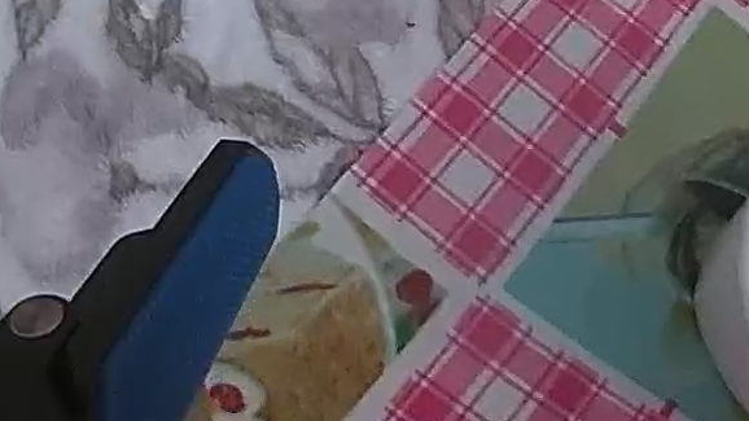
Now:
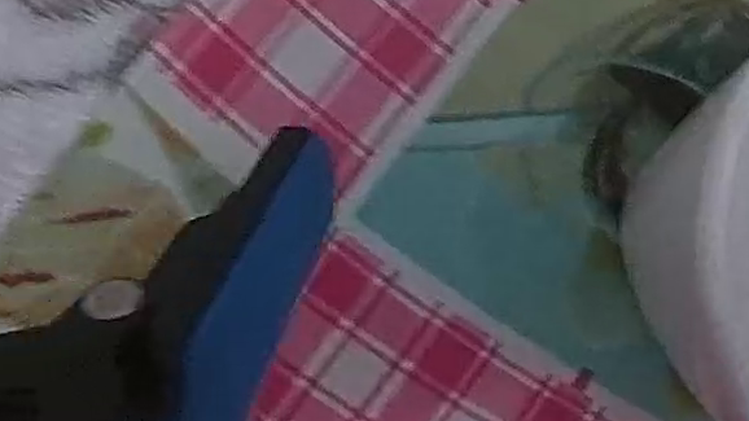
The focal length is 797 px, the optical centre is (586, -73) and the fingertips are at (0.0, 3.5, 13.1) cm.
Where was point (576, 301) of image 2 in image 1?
[662, 349]
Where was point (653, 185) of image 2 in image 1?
[715, 263]
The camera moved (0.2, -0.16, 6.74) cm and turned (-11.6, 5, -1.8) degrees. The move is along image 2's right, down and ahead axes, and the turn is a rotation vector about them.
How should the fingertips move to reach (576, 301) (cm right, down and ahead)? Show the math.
In image 1: (662, 349)
Lens distortion: too large to triangulate
Depth ≈ 15.1 cm
Right of the camera ≈ -0.2 cm
Down from the camera ≈ 7.7 cm
From the fingertips = (right, down, depth) - fingertips = (-0.2, 7.7, 15.1) - (0.0, 3.5, 13.1) = (-0.2, 4.2, 2.0) cm
Between the fingers? no
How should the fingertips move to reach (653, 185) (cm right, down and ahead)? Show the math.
In image 1: (715, 263)
Lens distortion: too large to triangulate
Depth ≈ 13.8 cm
Right of the camera = (x - centre x) * depth / focal length = (653 - 586) * 13.8 / 797 = 1.2 cm
Down from the camera = (y - centre y) * depth / focal length = (185 - (-73)) * 13.8 / 797 = 4.5 cm
From the fingertips = (right, down, depth) - fingertips = (1.2, 4.5, 13.8) - (0.0, 3.5, 13.1) = (1.2, 1.0, 0.7) cm
Between the fingers? maybe
